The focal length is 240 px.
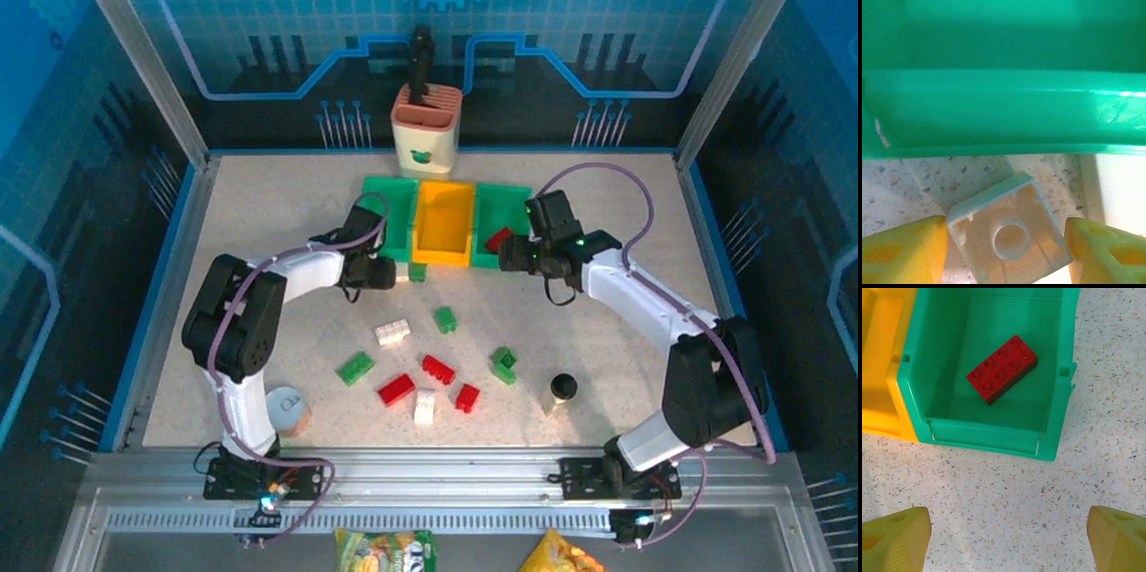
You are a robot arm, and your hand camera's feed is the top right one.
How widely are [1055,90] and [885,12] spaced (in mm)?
73

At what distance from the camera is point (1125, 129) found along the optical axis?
0.222 ft

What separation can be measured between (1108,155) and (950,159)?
61 millimetres

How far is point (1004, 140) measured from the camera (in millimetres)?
68

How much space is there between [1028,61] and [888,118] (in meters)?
0.060

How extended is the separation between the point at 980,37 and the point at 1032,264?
8.5 centimetres

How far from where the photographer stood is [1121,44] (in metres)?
0.102

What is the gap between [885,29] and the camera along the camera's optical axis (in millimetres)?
88

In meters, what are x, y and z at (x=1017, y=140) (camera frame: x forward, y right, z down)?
(0.068, 0.004, -0.001)

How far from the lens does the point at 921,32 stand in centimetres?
9.3

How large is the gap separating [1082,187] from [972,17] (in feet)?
0.272

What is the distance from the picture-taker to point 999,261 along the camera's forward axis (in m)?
0.079

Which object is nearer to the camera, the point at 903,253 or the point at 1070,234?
the point at 903,253

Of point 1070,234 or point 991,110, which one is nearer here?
point 991,110

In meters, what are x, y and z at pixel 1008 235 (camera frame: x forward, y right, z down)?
(0.079, 0.001, 0.030)

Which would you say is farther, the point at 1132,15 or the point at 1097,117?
the point at 1132,15

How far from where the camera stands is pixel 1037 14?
0.097 m

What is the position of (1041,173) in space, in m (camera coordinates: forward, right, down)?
(0.102, 0.015, 0.013)

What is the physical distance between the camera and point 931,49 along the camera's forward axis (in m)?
0.093

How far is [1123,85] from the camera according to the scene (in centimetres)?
5.8

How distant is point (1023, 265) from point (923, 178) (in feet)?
0.164
